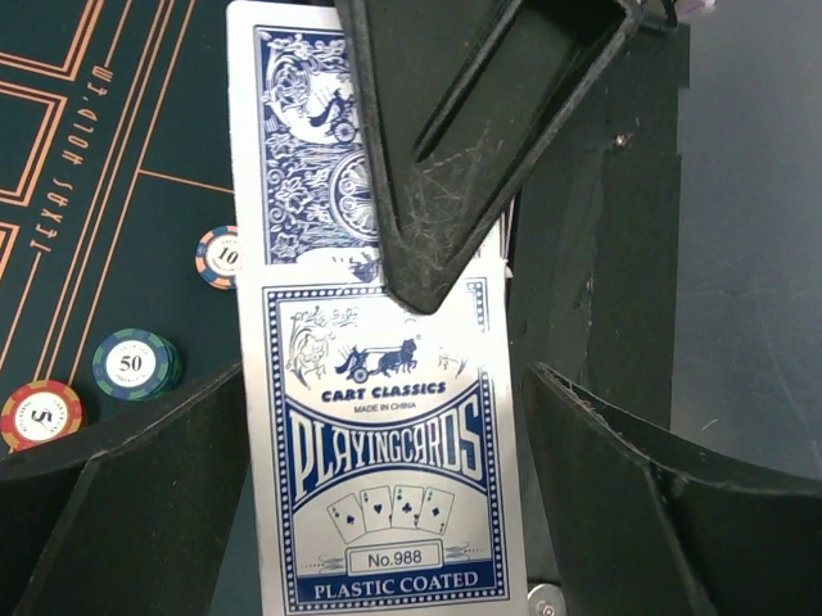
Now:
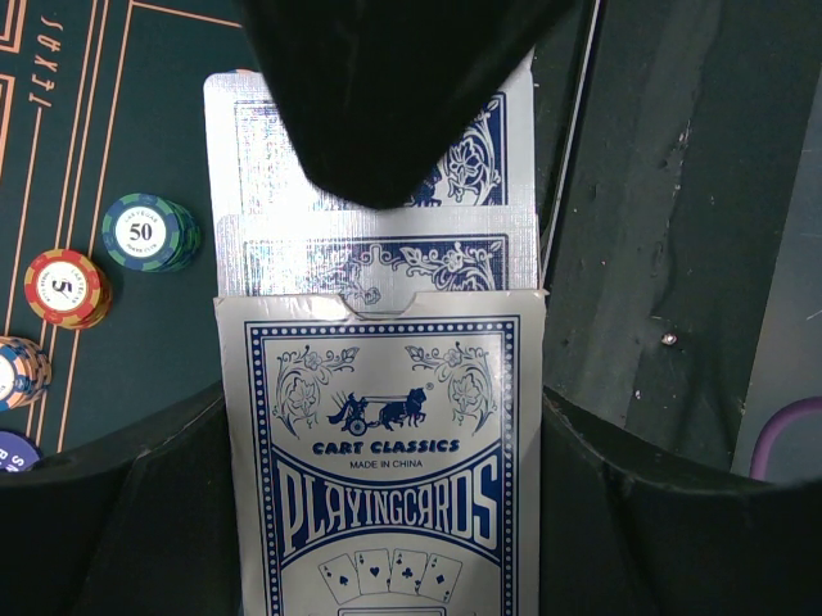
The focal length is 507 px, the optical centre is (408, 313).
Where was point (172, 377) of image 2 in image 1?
hidden
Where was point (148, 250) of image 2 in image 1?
[136, 380]
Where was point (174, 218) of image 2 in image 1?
[164, 351]
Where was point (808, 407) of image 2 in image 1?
hidden
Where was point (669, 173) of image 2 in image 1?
[582, 312]
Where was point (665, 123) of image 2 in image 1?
[575, 274]
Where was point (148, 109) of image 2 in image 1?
[143, 255]
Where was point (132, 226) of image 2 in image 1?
[123, 358]
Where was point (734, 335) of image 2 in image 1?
hidden
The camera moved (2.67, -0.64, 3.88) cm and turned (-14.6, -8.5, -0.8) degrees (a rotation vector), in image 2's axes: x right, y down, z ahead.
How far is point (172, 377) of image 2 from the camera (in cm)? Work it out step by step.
Match in image 1: hidden, so can't triangulate
Estimated depth ≈ 29.2 cm
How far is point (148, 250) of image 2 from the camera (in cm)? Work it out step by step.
Match in image 1: (136, 380)
Lens distortion: small
Corrected for the turn = (136, 380) rotated by (14.6, 8.5, 0.8) degrees = (227, 247)
Disparity in x = 227 − 148 = 79 px
Pixels from centre = 227 − 408 = -181 px
Depth = (focal length × move right − pixels from centre × move ahead) / disparity = (507 × 2.67 − (-181) × 3.88) / 79 = (1353.69 − (-702.28)) / 79 = 2055.97 / 79 = 26.0 cm
